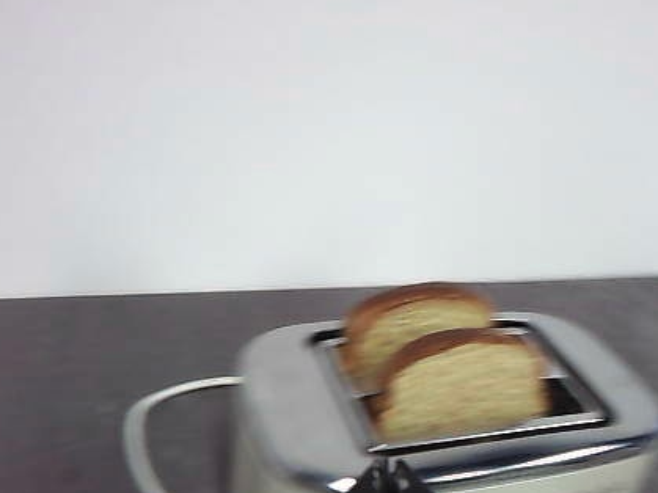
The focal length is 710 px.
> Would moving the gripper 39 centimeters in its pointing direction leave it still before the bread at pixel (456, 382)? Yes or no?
no
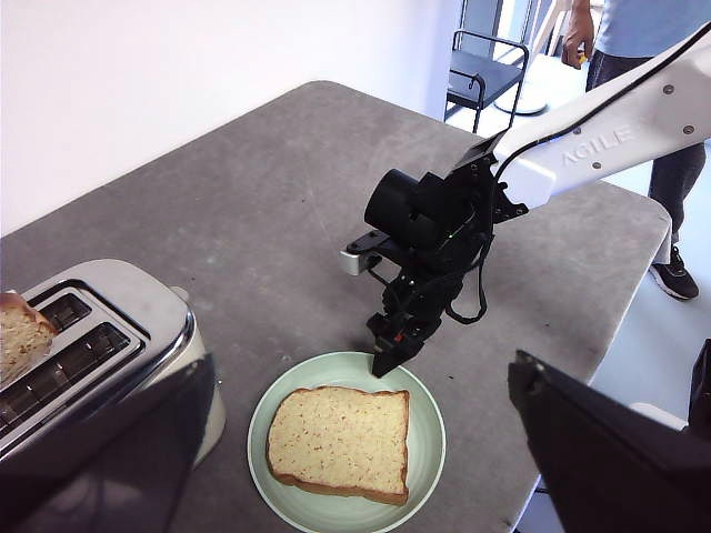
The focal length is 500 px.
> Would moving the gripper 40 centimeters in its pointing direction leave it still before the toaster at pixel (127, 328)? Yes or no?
no
